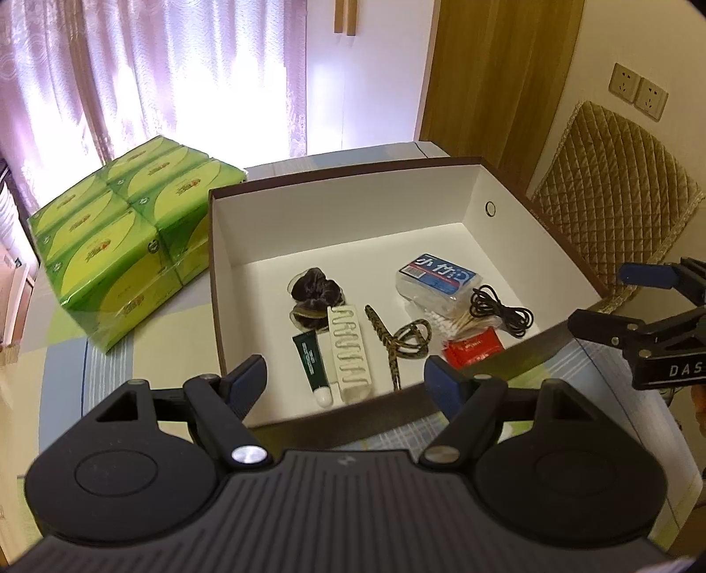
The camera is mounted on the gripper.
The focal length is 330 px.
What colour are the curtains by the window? Light purple.
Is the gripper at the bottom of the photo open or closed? The gripper is open.
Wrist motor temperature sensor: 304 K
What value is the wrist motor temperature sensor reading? The wrist motor temperature sensor reads 304 K.
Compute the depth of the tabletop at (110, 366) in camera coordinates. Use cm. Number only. 29.0
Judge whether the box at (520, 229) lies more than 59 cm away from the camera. no
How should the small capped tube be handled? Grip gently without squeezing it.
